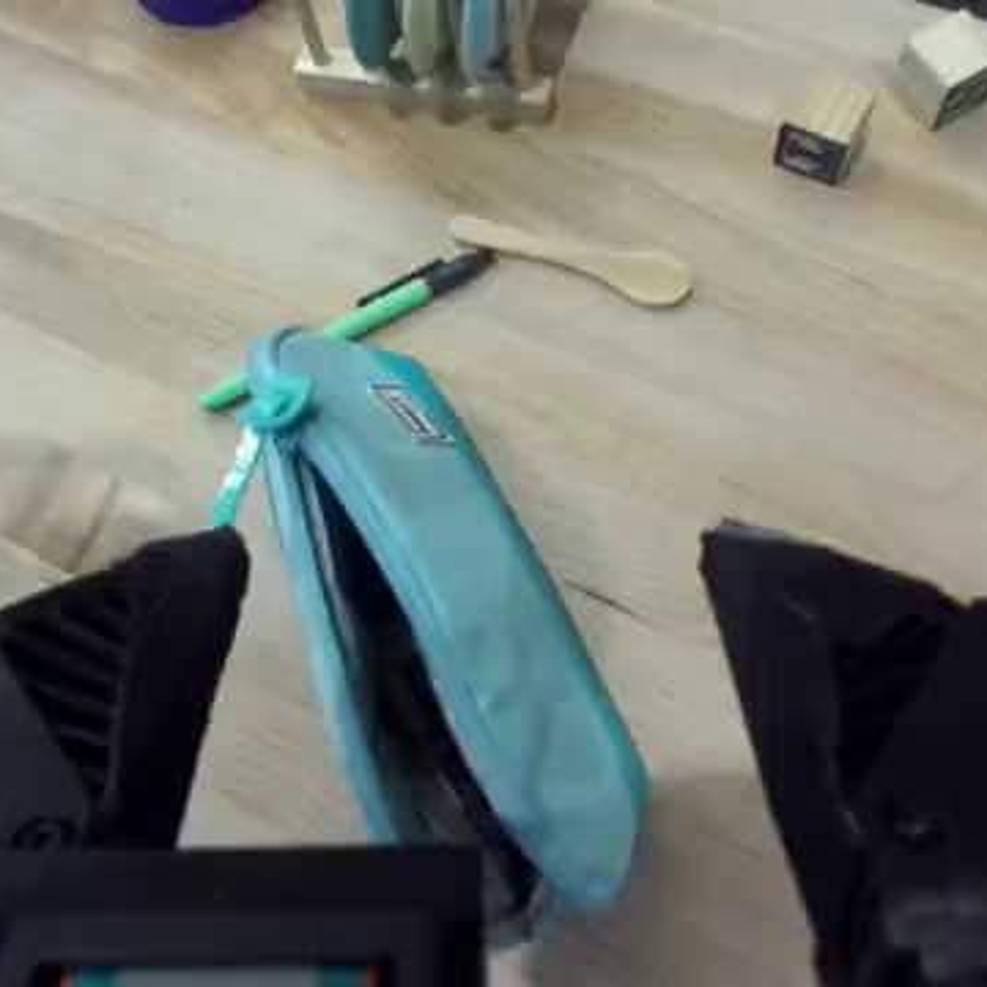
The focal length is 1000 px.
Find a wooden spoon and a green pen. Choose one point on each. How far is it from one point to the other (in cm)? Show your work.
Wooden spoon: pixel (648, 275), depth ≈ 43.3 cm
Green pen: pixel (404, 297), depth ≈ 44.1 cm
Offset in the image plane ≈ 10.6 cm
Depth offset = 44.1 - 43.3 = 0.8 cm
Total distance = √(offset in the image plane² + depth offset²) = √(10.6² + 0.8²) = 10.6 cm
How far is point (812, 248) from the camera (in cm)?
42.9
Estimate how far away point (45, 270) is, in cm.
48.5
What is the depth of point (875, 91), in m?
0.448
